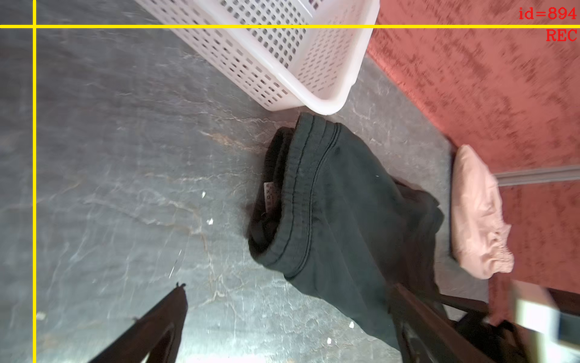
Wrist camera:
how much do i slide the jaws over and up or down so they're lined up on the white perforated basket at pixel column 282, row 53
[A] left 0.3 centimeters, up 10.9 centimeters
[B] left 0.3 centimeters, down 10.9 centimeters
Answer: [A] left 0.3 centimeters, up 10.9 centimeters
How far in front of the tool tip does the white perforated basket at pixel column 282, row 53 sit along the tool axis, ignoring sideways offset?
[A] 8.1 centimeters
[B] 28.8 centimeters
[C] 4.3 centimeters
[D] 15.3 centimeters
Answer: [B] 28.8 centimeters
